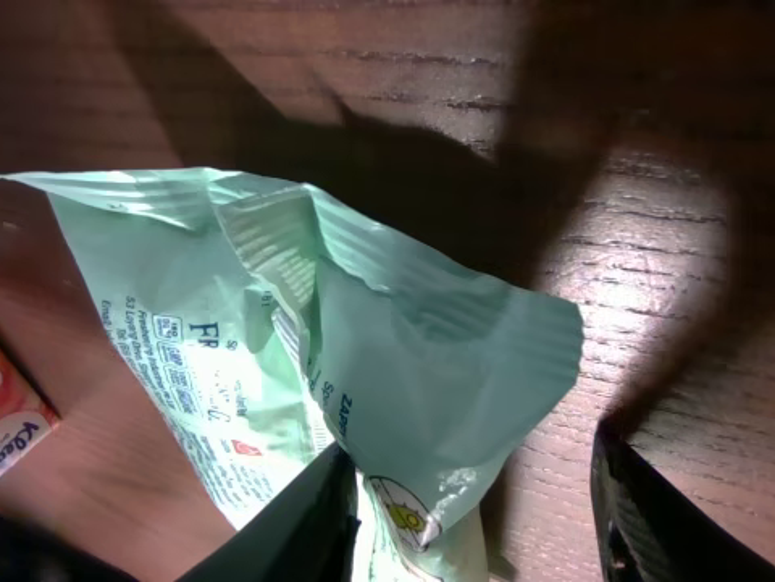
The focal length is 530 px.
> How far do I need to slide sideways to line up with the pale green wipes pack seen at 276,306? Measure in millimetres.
32 left
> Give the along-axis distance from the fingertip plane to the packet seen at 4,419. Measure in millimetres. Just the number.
74
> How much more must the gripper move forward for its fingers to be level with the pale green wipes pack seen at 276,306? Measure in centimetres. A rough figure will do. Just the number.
1
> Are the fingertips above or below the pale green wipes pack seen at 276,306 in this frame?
below
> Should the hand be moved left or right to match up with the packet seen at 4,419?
left
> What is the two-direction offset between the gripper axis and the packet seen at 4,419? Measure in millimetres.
162 left / 47 down
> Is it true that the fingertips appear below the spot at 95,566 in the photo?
no
